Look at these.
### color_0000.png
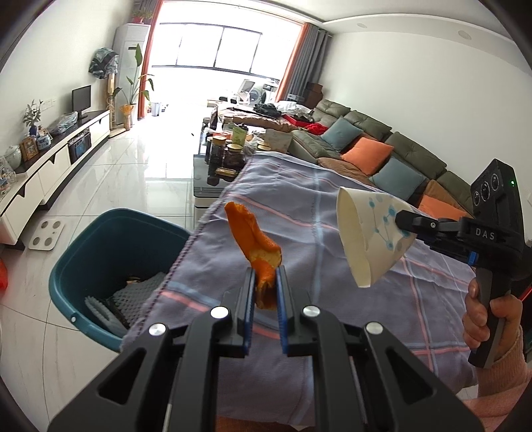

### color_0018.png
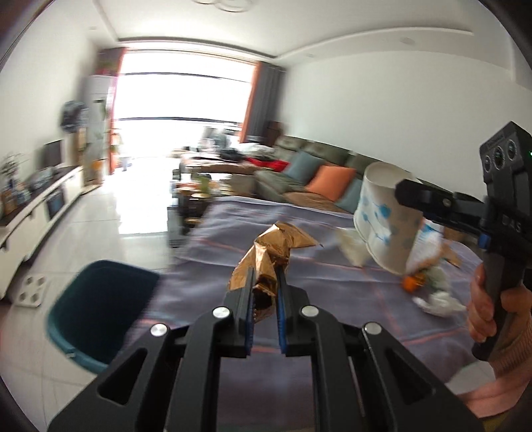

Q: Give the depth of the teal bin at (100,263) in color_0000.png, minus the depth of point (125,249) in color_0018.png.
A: -100.5 cm
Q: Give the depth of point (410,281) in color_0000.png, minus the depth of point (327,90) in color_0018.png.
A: -216.7 cm
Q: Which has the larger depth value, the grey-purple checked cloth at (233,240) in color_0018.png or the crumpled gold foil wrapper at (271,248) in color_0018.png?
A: the grey-purple checked cloth
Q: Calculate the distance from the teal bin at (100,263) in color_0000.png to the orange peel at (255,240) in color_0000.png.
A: ~28.2 cm
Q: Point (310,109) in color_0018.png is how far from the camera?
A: ~274.8 cm
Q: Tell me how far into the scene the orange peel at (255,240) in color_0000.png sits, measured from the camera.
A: ~13.6 cm
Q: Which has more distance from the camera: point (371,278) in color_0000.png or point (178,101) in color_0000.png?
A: point (178,101) in color_0000.png
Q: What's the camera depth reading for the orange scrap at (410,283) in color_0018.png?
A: ~26.3 cm
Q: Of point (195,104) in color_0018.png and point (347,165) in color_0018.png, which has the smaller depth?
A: point (347,165) in color_0018.png
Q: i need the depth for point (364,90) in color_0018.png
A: ~186.9 cm
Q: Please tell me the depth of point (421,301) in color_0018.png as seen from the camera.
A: ~23.8 cm
